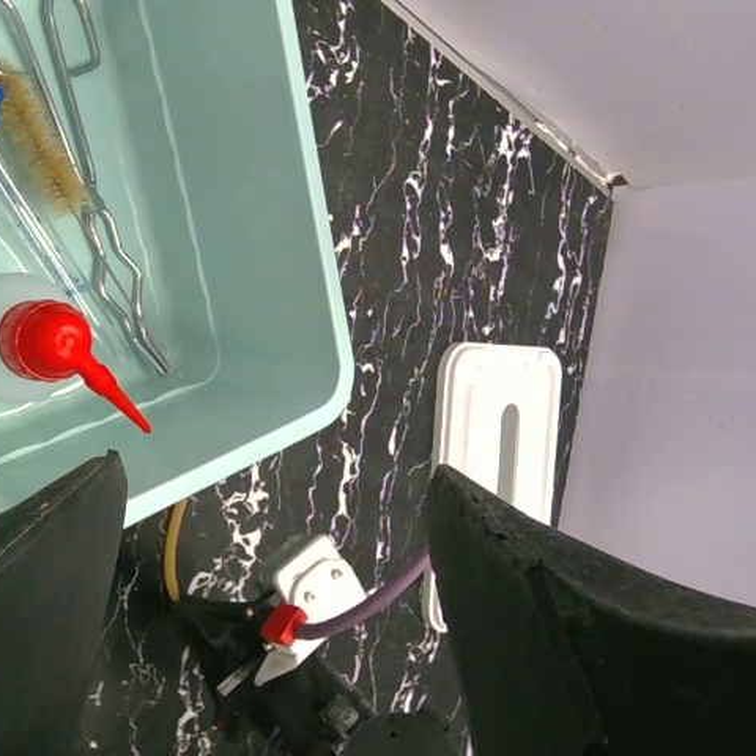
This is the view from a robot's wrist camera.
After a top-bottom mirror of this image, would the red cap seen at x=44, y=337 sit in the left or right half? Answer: left
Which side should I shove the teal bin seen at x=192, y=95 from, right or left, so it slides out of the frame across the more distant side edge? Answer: left
